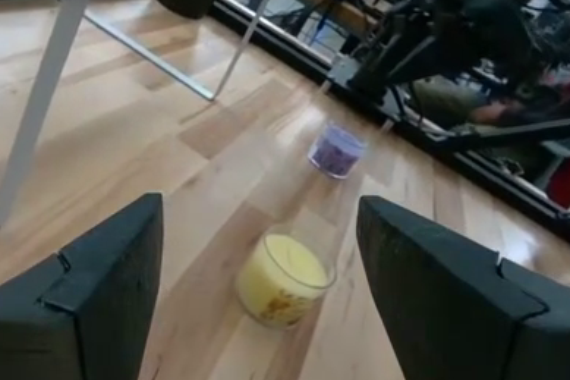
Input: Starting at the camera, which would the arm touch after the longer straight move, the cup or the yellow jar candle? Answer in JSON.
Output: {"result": "the cup"}
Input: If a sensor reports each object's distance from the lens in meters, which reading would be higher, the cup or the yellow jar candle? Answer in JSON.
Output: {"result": "the cup"}
